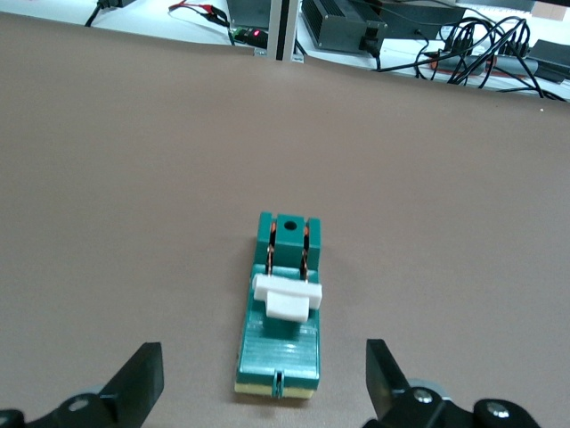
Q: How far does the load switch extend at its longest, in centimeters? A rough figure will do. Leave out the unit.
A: 11
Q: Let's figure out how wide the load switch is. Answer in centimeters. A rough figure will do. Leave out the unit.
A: 4
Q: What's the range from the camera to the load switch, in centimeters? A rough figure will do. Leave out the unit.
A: 18
